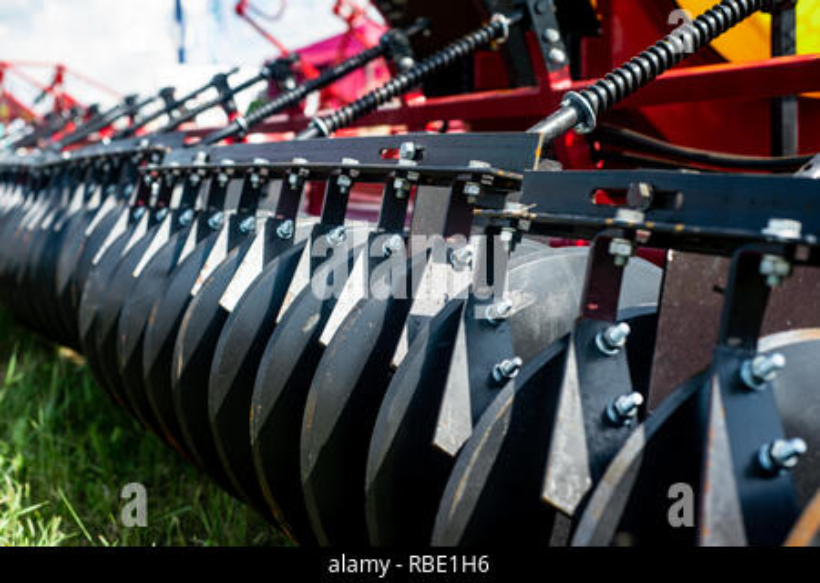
Query: Say the depth of the metal bolt at (780, 454). Use meters. A rough figure will do. Reply in plain English.
Result: Looks like 1.2 m.
Query: What's the range from the camera to the coil spring at (409, 79) in meters? A rough figure will do. Reply in plain English.
Result: Its depth is about 2.0 m.
Query: Work out how much farther pixel (786, 104) lies from the camera than pixel (480, 257) does. Use meters. A rough figure will do. Reply in plain English.
Result: Something like 0.5 m.
Query: For this image, determine the depth of pixel (797, 398). Use meters. A rough figure will do. Reply in plain English.
Result: Roughly 1.3 m from the viewpoint.
Query: Say the depth of pixel (489, 460). Use meters. A rough figure will do. Reply in plain English.
Result: Maybe 1.3 m.
Query: What distance is there between the metal bolt at (780, 454) and the coil spring at (409, 79) in meters? A rough figure will do. Reply in plain English.
Result: Estimated: 1.0 m.
Query: Can you measure pixel (480, 257) to pixel (489, 460) in meters? A rough figure will do. Reply in plain English.
Result: approx 0.2 m
